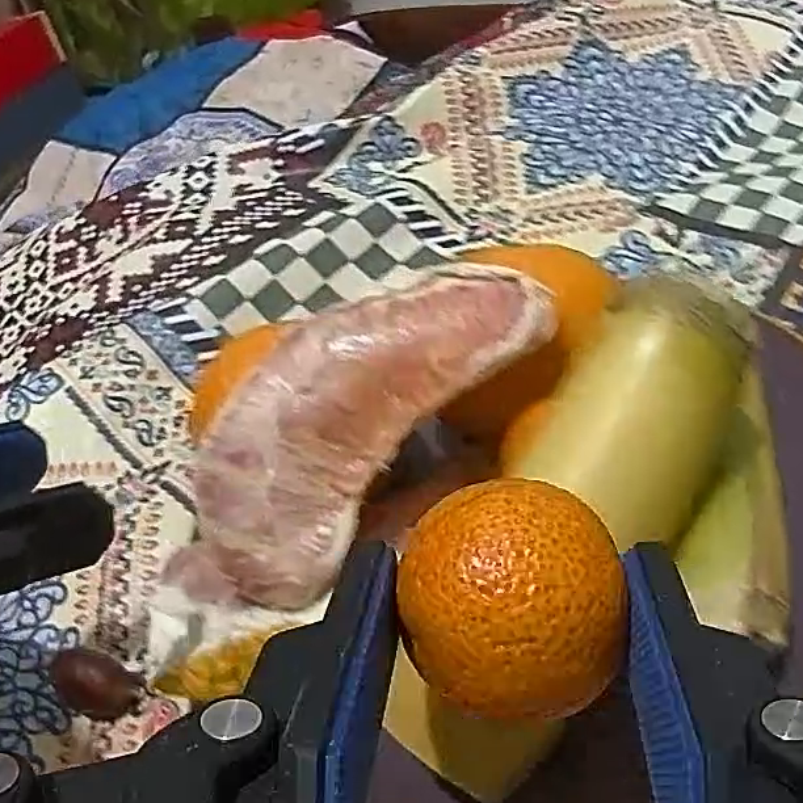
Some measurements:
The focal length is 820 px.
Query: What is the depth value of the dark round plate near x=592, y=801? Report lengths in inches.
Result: 5.9 in
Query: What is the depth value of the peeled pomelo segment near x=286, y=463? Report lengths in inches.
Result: 7.3 in
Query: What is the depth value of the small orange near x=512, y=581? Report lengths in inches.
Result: 4.0 in
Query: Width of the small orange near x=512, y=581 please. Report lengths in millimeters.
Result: 31 mm
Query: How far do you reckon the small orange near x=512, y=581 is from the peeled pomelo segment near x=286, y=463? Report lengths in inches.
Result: 3.8 in
